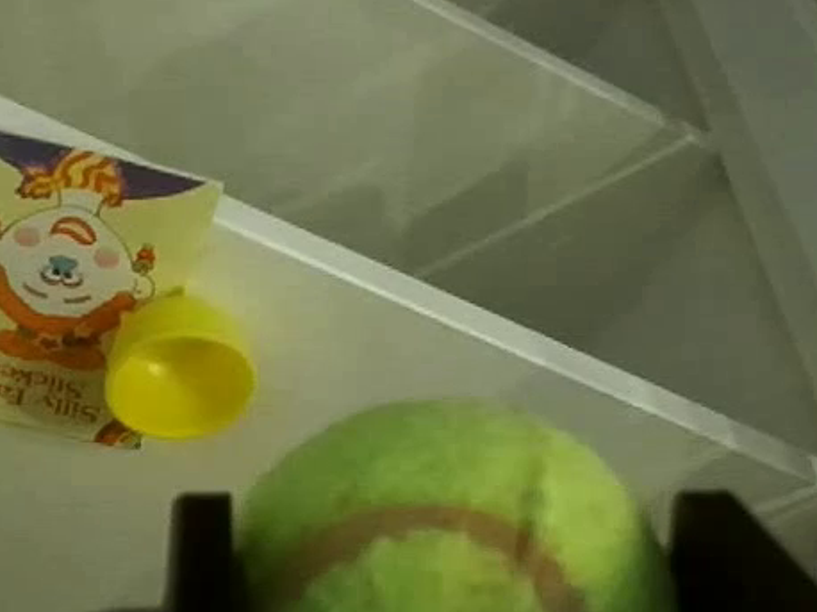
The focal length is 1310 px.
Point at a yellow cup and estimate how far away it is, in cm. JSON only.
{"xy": [179, 382], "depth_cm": 50.7}
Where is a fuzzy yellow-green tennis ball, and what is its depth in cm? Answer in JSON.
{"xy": [448, 548], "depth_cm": 14.8}
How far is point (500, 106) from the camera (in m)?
0.768
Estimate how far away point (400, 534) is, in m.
0.150
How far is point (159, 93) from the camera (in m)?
0.776
